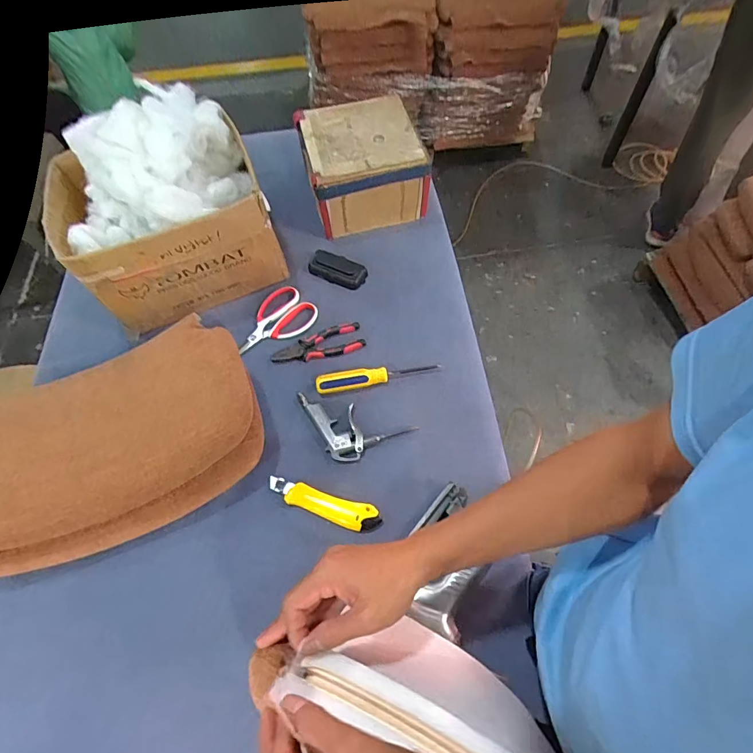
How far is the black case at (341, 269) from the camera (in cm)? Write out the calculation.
Edge pixels: (310, 259), (365, 281)
Physical span across the view ≈ 11.0 cm
Apparent span = √((365 - 310)² + (281 - 259)²) = 59 px
Focal length ≈ 430 px
Distance = focal length × physical span / apparent span = 430 × 11.0 / 59 = 80.2 cm
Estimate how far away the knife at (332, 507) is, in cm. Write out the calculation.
Edge pixels: (268, 487), (381, 523)
Physical span across the view ≈ 16.7 cm
Apparent span = √((381 - 268)² + (523 - 487)²) = 119 px
Distance = focal length × physical span / apparent span = 430 × 16.7 / 119 = 60.3 cm
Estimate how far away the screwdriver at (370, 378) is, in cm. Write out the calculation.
Edge pixels: (315, 386), (439, 365)
Physical span across the view ≈ 20.1 cm
Apparent span = √((439 - 315)² + (386 - 365)²) = 126 px
Distance = focal length × physical span / apparent span = 430 × 20.1 / 126 = 68.6 cm
